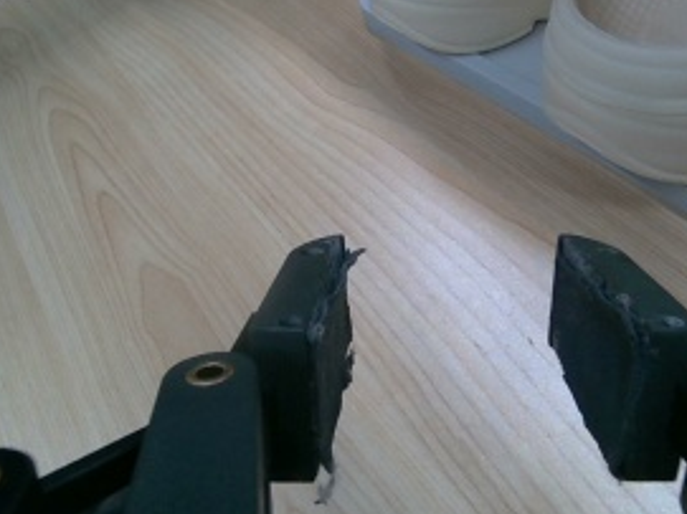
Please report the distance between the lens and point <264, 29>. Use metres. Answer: Approximately 0.319 metres.
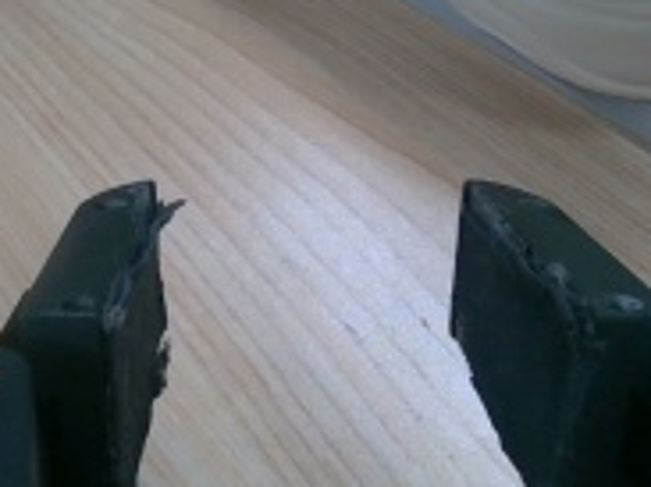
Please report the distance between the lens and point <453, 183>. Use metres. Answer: Approximately 0.205 metres.
